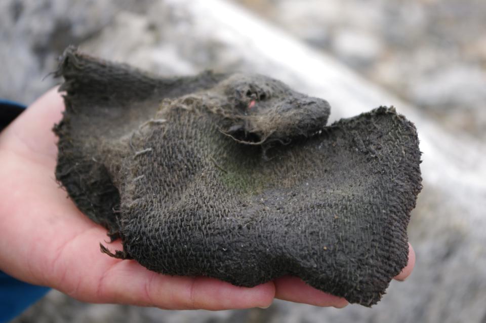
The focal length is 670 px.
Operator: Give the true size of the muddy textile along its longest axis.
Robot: 15.5 cm
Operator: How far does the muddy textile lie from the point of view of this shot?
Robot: 29.1 cm
